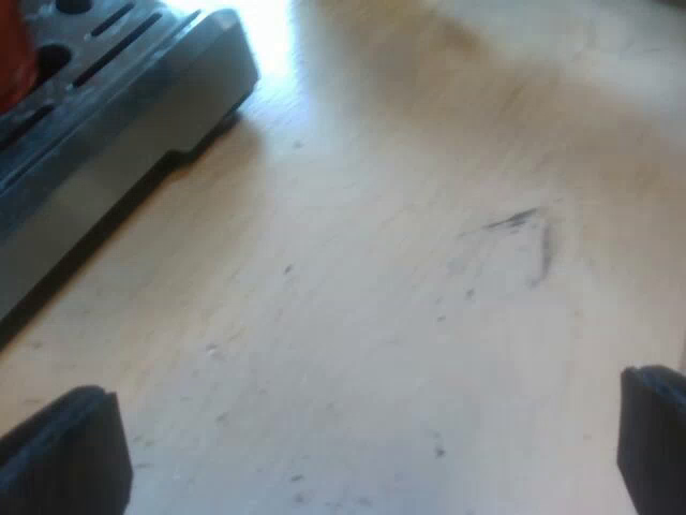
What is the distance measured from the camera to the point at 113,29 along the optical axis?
29.6 cm

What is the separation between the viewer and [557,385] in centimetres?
26.9

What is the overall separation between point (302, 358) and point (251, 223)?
0.08 m

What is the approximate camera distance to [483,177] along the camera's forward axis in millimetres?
340

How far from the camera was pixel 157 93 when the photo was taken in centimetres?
28.1

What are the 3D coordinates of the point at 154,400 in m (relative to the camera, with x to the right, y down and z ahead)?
(-0.075, 0.048, 0.248)

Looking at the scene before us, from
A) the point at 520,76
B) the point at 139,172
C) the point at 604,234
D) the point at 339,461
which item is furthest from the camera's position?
the point at 520,76

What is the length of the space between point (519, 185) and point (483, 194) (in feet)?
0.07

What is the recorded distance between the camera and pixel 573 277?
305mm

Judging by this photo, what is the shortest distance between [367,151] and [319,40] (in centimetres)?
9.8

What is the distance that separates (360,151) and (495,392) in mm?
147

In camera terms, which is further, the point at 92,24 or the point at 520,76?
the point at 520,76

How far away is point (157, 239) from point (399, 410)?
0.435 feet

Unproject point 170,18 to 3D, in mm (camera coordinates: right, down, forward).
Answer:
(-84, -119, 305)

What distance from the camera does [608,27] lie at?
0.44 metres

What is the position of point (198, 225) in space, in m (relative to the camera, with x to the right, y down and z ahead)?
(-0.071, -0.022, 0.301)

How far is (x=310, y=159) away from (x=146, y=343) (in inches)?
5.08

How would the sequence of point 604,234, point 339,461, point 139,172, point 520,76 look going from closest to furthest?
point 339,461 → point 139,172 → point 604,234 → point 520,76

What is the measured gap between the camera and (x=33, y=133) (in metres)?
0.25

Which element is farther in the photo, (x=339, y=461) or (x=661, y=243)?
(x=661, y=243)

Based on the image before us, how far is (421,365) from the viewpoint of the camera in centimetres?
26.9

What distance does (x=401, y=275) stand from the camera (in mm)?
296
